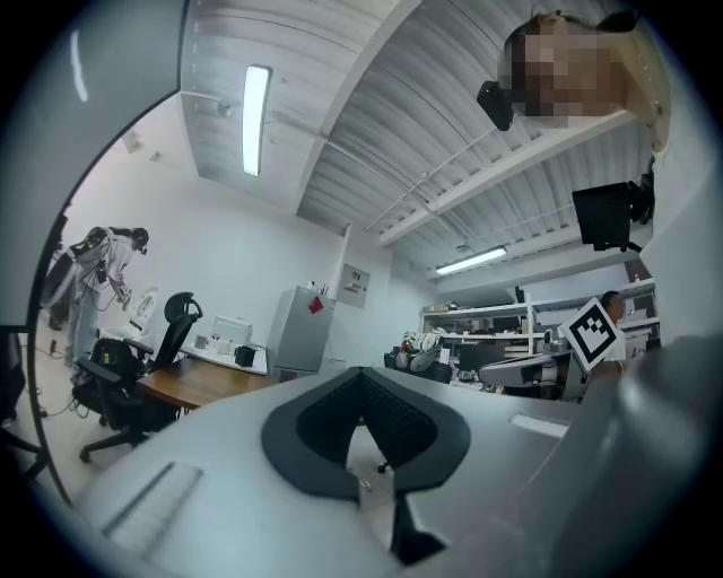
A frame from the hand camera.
Which has the larger distance to the camera, the point at (329, 234) or the point at (280, 253)?

For the point at (329, 234) versus the point at (280, 253), the deeper object is the point at (329, 234).

Along the viewing direction, how far away is the point at (489, 220)? (Unit: m)

The point at (489, 220) is at a depth of 2.05 metres.

Where along the depth axis is the point at (227, 353), counting from the camera? (Unit: m)

The distance from the camera to the point at (227, 353) is 1.06 metres.

Estimate the distance from the camera to the point at (286, 245). (Unit: m)

The distance from the camera to the point at (286, 245) is 2.34 metres.

